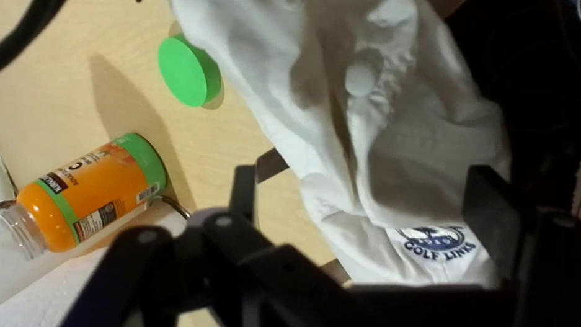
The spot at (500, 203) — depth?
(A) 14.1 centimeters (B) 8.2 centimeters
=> (A) 14.1 centimeters
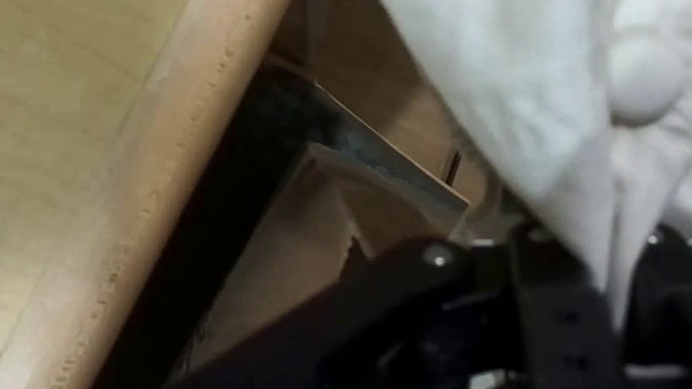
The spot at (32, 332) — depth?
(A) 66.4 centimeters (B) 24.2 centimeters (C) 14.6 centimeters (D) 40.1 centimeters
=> (B) 24.2 centimeters
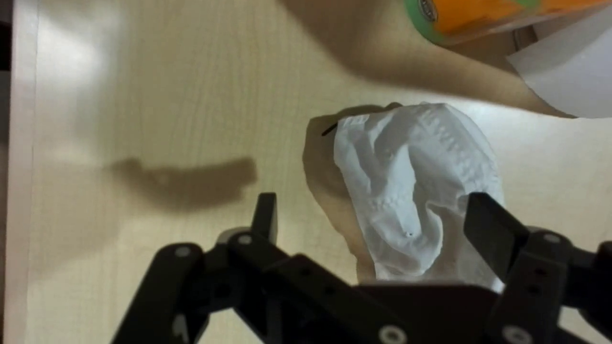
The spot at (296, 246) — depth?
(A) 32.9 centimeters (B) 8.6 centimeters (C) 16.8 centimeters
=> (A) 32.9 centimeters
